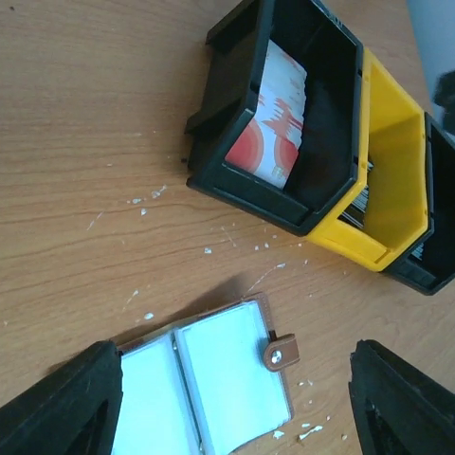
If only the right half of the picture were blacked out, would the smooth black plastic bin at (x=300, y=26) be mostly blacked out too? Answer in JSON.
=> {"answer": "yes"}
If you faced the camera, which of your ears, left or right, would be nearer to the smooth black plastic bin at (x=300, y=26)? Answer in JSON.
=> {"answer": "left"}
